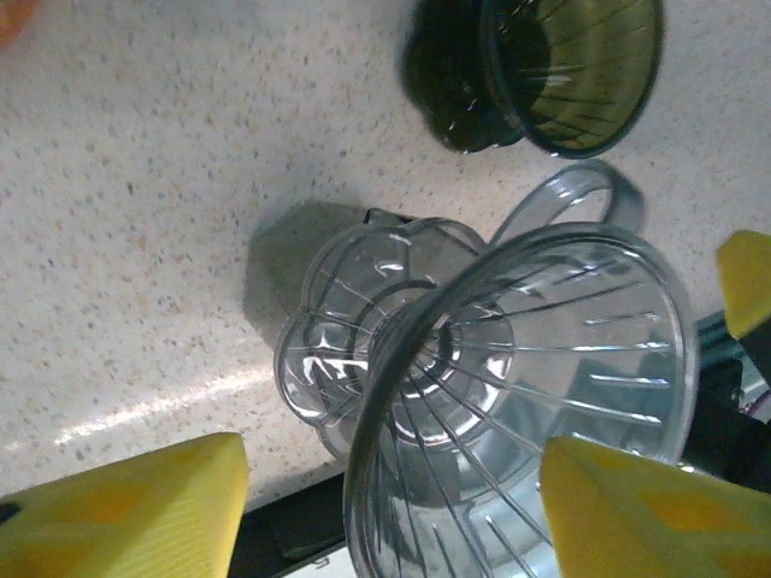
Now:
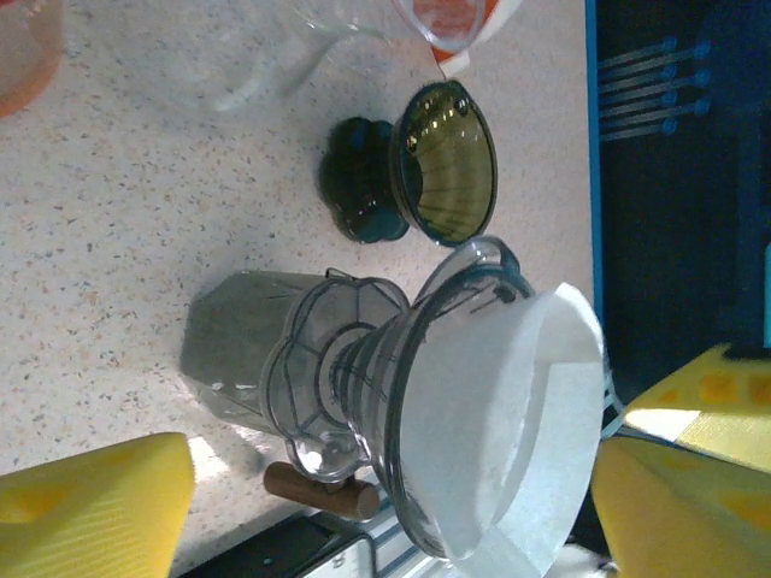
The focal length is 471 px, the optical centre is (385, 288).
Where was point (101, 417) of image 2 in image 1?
[169, 361]
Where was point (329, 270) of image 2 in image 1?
[370, 212]
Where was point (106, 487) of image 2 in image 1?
on the gripper
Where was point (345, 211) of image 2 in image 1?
[436, 113]
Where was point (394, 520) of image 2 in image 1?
hidden
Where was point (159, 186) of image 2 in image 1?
[198, 108]
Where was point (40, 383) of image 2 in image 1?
[104, 331]
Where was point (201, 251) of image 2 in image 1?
[257, 180]
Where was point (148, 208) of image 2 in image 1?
[189, 137]
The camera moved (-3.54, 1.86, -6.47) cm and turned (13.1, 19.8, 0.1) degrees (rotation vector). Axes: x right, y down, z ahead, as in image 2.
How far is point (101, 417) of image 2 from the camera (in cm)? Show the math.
Same point in image 1: (169, 361)
Lens distortion: small
With the camera's turn undone = (169, 361) rotated by (-13.1, -19.8, -0.1) degrees = (-108, 519)
Disparity in x = -108 - 101 = -209 px
Pixels from centre = -108 - 385 = -493 px
Depth = (focal length * move right - pixels from centre * move ahead) / disparity = (471 * (-3.54) - (-493) * (-6.47)) / (-209) = (-1667.34 - 3189.71) / (-209) = -4857.05 / (-209) = 23.2 cm
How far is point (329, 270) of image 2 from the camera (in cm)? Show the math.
Same point in image 1: (370, 212)
Lens distortion: small
With the camera's turn undone = (370, 212) rotated by (-13.1, -19.8, -0.1) degrees = (199, 320)
Disparity in x = 199 - 329 = -130 px
Pixels from centre = 199 - 385 = -186 px
Depth = (focal length * move right - pixels from centre * move ahead) / disparity = (471 * (-3.54) - (-186) * (-6.47)) / (-130) = (-1667.34 - 1203.42) / (-130) = -2870.76 / (-130) = 22.1 cm
